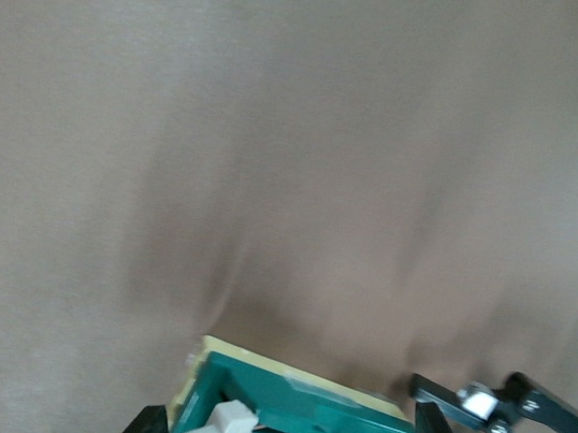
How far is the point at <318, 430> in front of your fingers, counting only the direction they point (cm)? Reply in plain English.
That'd be 2.1 centimeters.
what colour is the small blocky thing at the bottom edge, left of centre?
White
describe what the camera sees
Most of the view is a plain, slightly shiny grey-brown surface with soft shadows and reflections. At the bottom edge there's part of a green tray-like object with a pale yellow rim and something white in it. Black mechanical parts show at the bottom corners of the view, likely the gripper.
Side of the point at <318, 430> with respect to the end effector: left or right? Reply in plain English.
Right, as far as I can tell.
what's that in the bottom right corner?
It's a black mechanical part with silver screws, probably part of the gripper.
